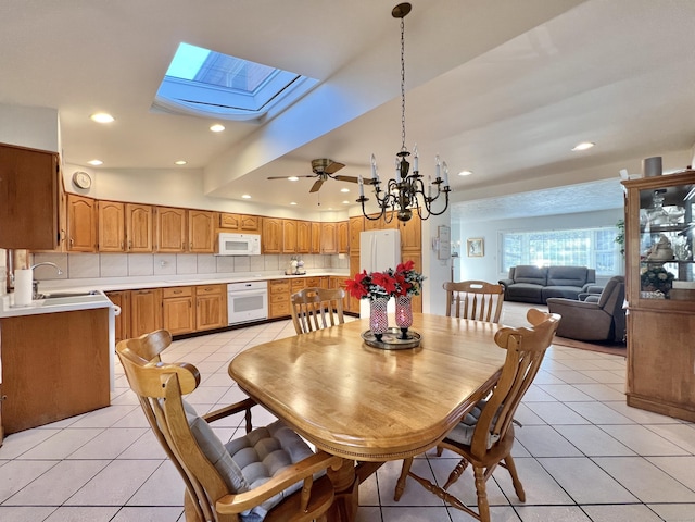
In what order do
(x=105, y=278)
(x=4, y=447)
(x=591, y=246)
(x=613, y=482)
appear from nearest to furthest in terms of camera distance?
1. (x=613, y=482)
2. (x=4, y=447)
3. (x=105, y=278)
4. (x=591, y=246)

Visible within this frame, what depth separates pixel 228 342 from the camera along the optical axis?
4.40m

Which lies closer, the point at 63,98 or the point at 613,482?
the point at 613,482

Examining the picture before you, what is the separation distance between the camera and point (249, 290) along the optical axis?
207 inches

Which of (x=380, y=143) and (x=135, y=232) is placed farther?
(x=135, y=232)

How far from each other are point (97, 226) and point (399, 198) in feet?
13.9

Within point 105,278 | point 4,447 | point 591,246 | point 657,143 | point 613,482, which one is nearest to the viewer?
point 613,482

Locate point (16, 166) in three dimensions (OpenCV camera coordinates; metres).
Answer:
(-2.43, -0.69, 2.24)

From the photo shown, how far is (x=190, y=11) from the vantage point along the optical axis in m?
1.59

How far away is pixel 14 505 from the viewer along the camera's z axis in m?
1.54

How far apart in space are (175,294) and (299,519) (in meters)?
4.23

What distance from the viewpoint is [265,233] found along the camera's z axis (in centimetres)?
589

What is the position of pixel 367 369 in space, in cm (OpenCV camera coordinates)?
(9, 50, 140)

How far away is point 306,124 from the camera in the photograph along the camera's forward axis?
2.73 metres

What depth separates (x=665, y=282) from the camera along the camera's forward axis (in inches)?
94.0

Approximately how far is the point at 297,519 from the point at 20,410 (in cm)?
256

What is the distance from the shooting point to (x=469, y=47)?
1624 millimetres

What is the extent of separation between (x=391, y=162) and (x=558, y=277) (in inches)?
268

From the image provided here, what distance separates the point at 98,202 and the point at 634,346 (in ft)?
19.9

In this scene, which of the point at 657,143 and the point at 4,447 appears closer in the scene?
the point at 4,447

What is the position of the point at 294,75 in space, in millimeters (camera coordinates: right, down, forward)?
(-468, -1647, 2709)

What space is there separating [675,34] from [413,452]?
2241 millimetres

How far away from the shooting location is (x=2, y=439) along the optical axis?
2059 mm
